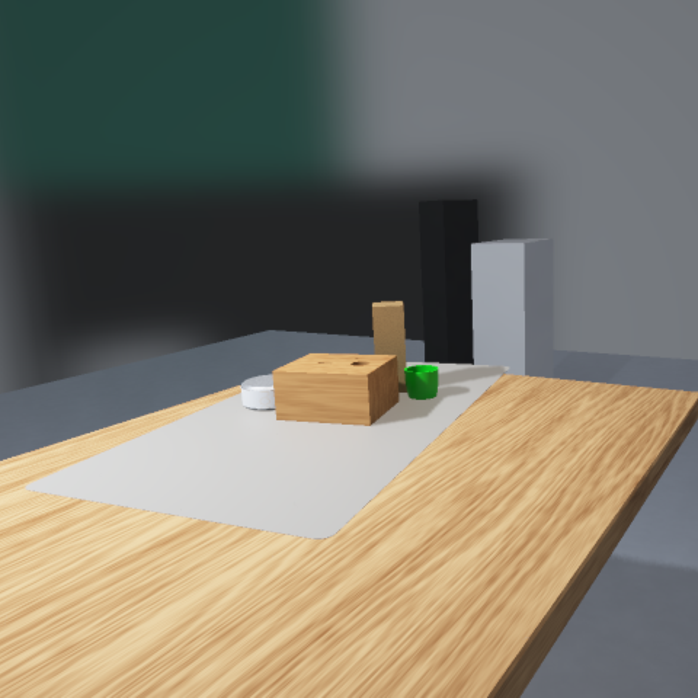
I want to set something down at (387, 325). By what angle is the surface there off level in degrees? 90
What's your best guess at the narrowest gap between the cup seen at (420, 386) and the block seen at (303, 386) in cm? 1.7
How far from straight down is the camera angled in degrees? 79
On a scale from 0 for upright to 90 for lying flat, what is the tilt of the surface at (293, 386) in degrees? 0
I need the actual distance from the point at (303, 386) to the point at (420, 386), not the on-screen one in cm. 17.8
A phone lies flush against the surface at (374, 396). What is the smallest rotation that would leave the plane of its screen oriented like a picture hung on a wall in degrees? 0
